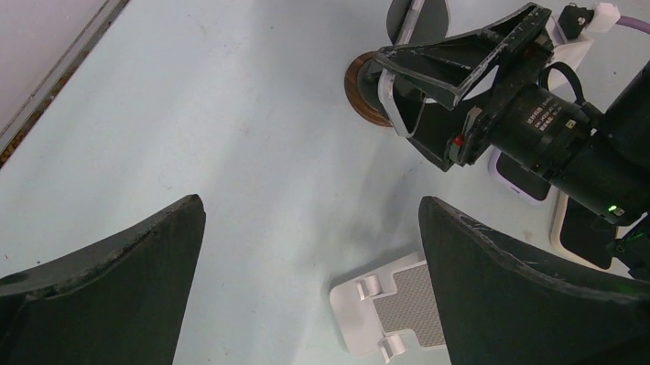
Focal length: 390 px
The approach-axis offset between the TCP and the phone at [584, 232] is 13cm.
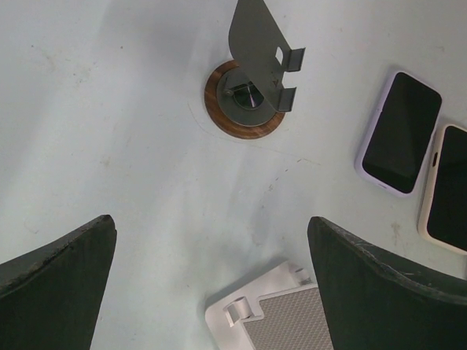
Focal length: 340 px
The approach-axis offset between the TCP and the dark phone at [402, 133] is 22cm.
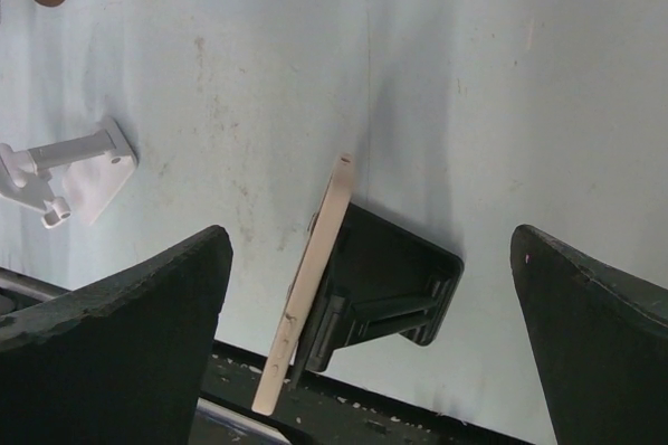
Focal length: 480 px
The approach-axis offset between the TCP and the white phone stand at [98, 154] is 22cm.
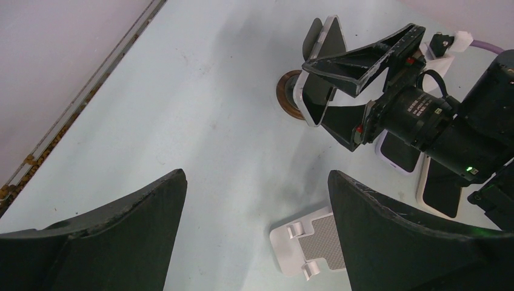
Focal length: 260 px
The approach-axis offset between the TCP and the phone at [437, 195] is 13cm.
